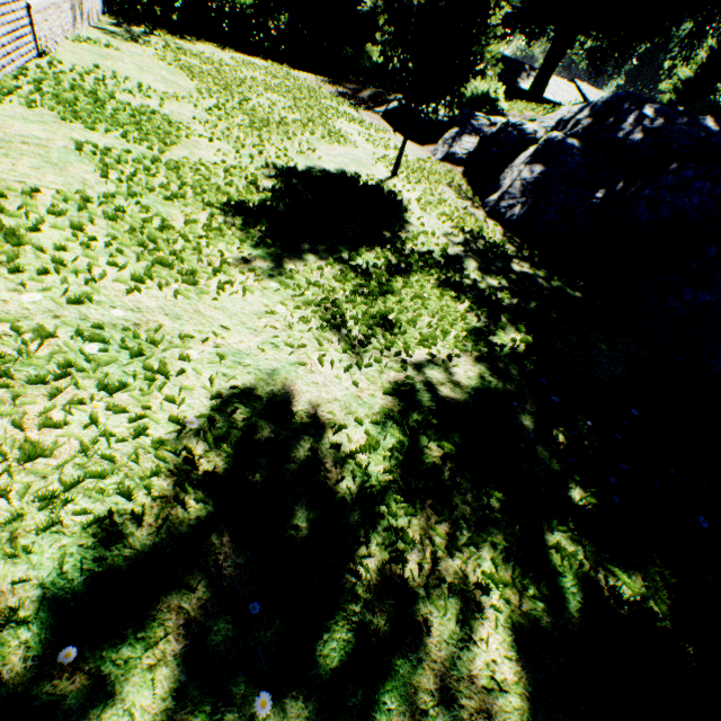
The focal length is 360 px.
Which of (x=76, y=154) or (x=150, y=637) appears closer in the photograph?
(x=150, y=637)

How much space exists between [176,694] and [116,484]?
3.26 feet

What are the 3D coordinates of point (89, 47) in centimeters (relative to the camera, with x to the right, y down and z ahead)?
(-653, -753, 869)

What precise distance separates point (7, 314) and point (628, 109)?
12.1 m

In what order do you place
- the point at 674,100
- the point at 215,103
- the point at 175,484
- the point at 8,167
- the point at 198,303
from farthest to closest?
1. the point at 674,100
2. the point at 215,103
3. the point at 8,167
4. the point at 198,303
5. the point at 175,484

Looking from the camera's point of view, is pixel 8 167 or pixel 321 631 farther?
pixel 8 167

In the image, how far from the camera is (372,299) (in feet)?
13.9

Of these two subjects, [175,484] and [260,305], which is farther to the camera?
[260,305]

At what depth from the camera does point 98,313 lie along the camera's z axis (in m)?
2.65

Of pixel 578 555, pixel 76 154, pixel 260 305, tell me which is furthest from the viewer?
pixel 76 154

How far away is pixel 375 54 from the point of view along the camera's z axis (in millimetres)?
31109

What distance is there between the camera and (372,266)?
4.88 m

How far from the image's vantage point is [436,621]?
2041 millimetres

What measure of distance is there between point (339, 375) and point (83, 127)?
18.0ft

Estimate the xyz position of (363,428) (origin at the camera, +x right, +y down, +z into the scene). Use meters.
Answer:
(0.02, 0.54, 2.88)

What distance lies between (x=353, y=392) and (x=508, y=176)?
832 cm

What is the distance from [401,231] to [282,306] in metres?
3.33

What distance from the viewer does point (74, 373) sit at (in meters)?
2.23

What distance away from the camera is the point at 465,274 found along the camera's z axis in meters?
5.46

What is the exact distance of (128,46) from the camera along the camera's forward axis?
401 inches

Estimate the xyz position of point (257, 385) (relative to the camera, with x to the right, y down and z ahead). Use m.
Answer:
(-0.82, 0.20, 2.85)

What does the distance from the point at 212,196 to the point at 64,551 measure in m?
4.59

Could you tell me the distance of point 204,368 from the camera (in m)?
2.76
